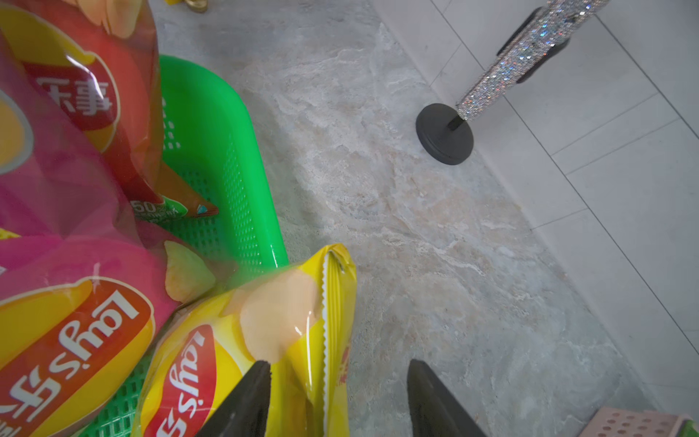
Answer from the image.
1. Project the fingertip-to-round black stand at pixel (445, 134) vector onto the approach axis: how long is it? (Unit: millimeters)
about 388 millimeters
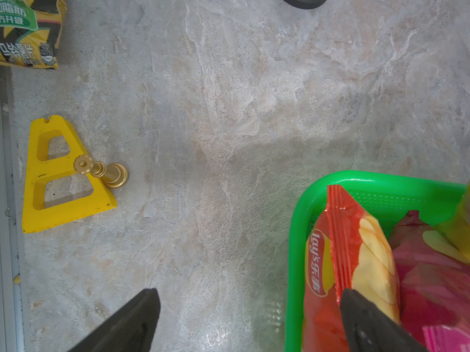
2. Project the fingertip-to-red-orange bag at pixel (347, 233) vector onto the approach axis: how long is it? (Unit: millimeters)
about 31 millimeters
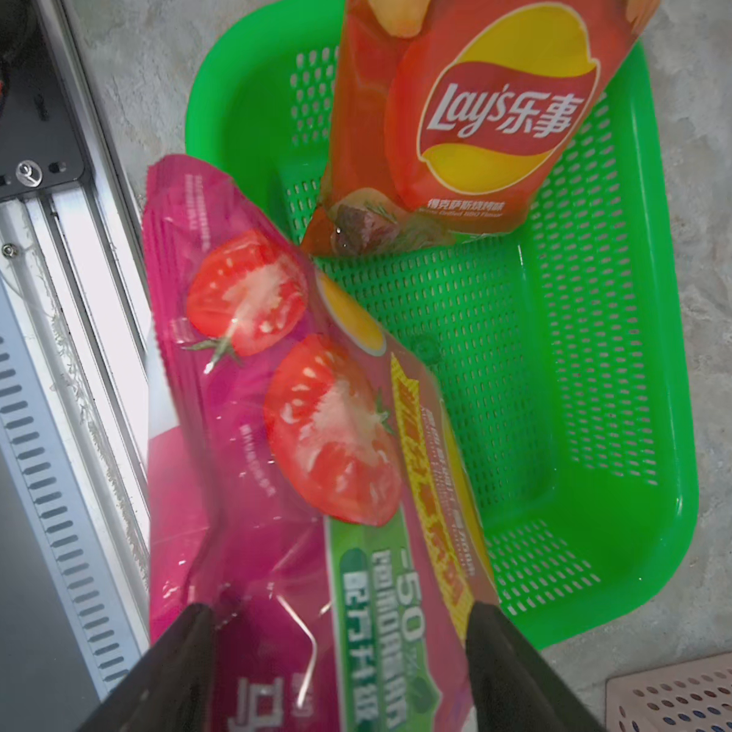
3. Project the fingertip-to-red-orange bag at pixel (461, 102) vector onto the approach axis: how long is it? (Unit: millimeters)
about 166 millimeters
